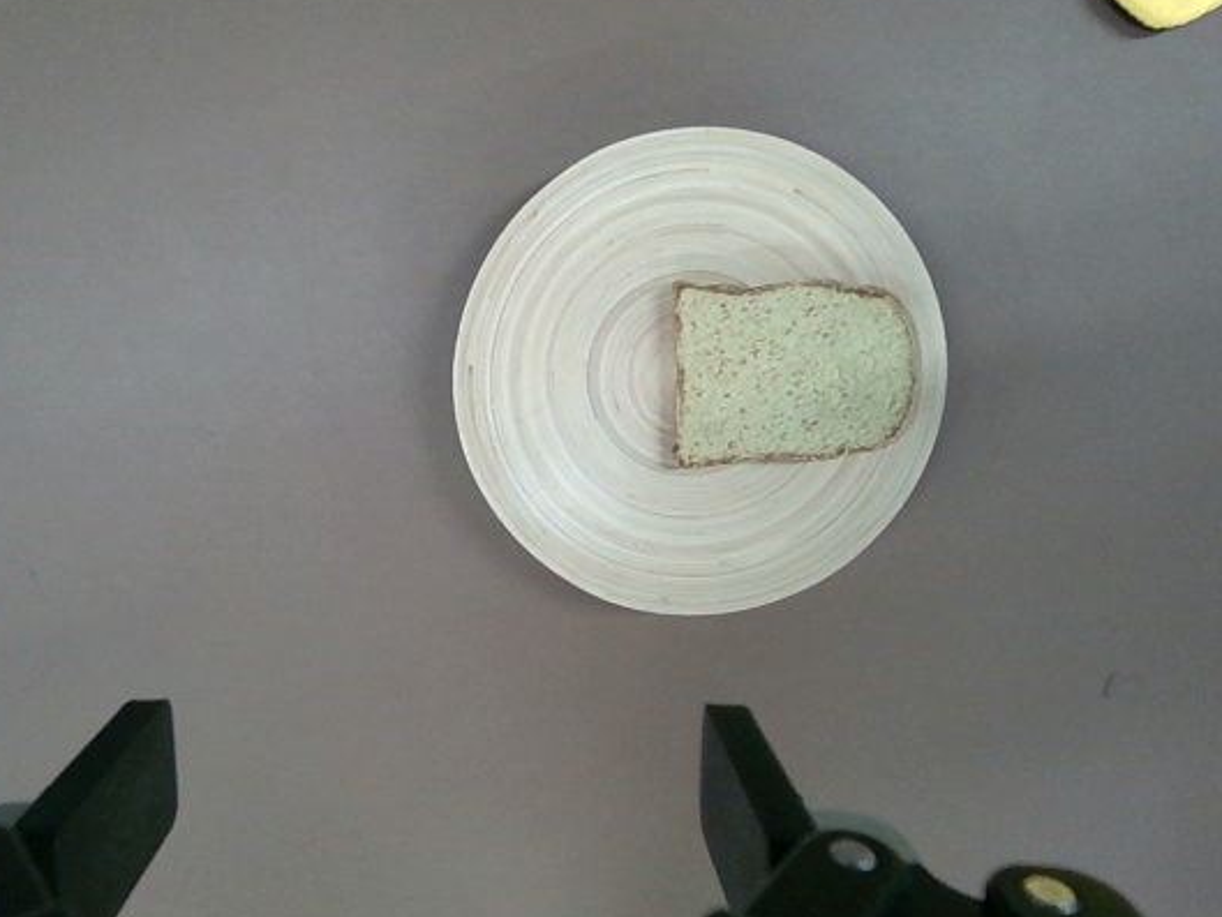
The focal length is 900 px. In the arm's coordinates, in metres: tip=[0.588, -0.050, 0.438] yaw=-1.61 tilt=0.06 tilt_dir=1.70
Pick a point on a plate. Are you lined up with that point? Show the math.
Plate: pixel (567, 349)
Where the gripper would land: (521, 450)
Offset right in the picture ≈ 0.031 m
Offset up in the picture ≈ 0.064 m
Picture right, in the arm's axes = (cos(yaw), sin(yaw)) = (cos(-1.61), sin(-1.61)) = (-0.039, -0.999)
Picture up, in the arm's axes = (-sin(yaw), cos(yaw)) = (0.999, -0.039)
Move = offset right × picture right + offset up × picture up = 0.031 × (-0.039, -0.999) + 0.064 × (0.999, -0.039) = (0.063, -0.033) m
Goal = tip + move = (0.588, -0.050) + (0.063, -0.033) = (0.651, -0.083) m
Distance to move = √(0.063² + (-0.033)²) = 0.071 m
Lined up (within 0.02 m)? 0.071 ≥ 0.02, so no
